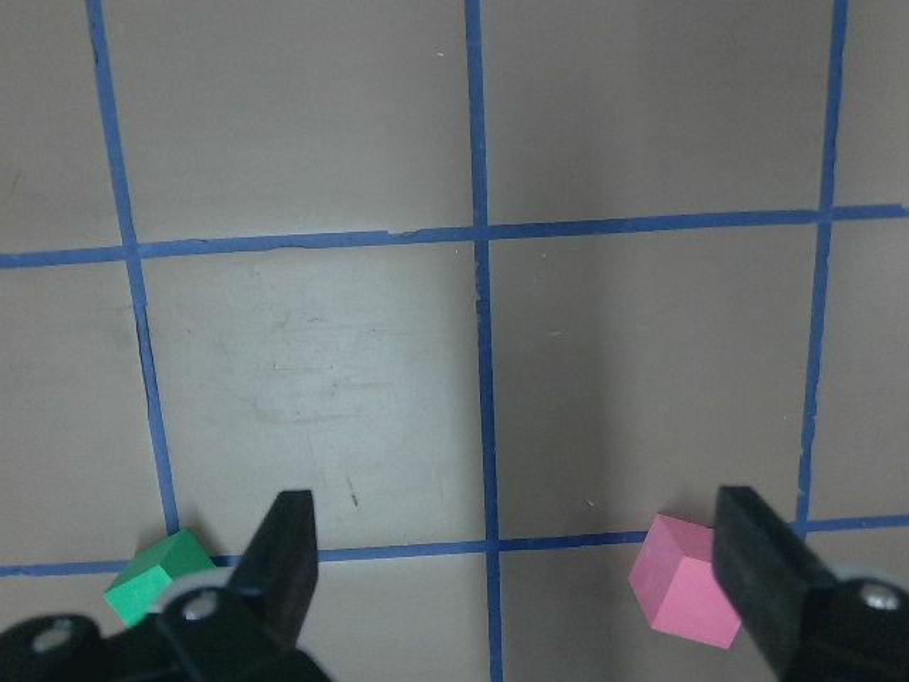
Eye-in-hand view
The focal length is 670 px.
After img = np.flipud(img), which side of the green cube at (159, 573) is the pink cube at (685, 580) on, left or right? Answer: Right.
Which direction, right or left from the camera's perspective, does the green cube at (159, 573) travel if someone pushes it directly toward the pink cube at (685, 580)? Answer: Right.
